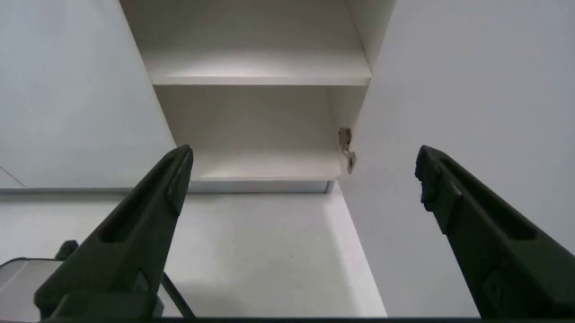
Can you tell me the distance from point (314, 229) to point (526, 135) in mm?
567

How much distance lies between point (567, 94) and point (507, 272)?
0.197m

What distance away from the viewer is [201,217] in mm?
760

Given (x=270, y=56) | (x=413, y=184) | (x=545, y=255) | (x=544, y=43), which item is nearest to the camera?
(x=545, y=255)

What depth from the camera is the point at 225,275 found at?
0.677m

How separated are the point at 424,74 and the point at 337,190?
49.9cm

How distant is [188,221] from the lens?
753 millimetres

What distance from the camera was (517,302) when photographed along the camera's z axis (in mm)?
70

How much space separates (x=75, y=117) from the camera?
20.72 inches

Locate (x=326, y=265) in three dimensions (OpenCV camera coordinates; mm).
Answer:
(99, 244, 694)

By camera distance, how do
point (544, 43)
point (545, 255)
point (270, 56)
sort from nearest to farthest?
1. point (545, 255)
2. point (544, 43)
3. point (270, 56)

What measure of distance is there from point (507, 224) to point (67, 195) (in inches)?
38.14

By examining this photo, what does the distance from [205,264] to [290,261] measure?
20.2 cm

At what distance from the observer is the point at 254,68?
0.495 meters

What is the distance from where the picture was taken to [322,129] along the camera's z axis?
2.526ft

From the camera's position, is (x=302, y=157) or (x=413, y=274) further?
(x=302, y=157)

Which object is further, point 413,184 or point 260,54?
point 260,54

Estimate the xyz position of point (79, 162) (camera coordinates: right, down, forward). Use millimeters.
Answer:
(-448, 0, 635)

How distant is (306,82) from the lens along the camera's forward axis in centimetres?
49.4

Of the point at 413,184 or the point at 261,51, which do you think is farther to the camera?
the point at 261,51

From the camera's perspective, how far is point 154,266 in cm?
8.8

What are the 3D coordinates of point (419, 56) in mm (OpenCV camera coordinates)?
(163, -129, 353)

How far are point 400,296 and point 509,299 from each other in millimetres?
457
